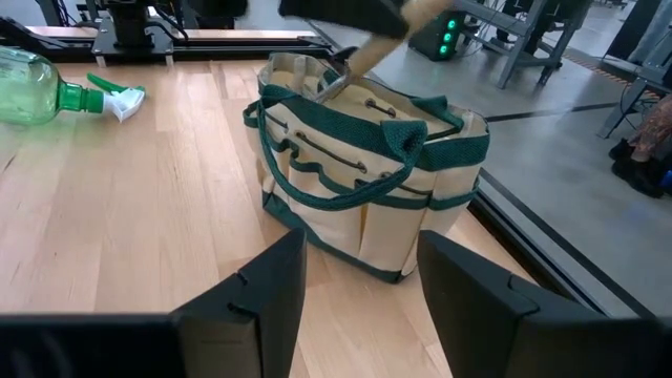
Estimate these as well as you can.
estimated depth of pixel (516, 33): 9 ft
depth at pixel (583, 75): 12 ft
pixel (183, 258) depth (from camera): 1 ft
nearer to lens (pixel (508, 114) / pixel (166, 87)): pixel (166, 87)
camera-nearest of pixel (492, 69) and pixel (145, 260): pixel (145, 260)
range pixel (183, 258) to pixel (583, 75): 15 ft
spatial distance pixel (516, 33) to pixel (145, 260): 11 ft
